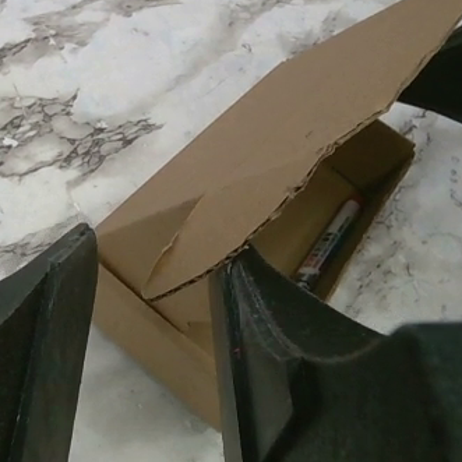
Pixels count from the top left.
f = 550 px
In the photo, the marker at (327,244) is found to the right of the gripper.
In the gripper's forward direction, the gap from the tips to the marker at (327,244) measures 8 cm.
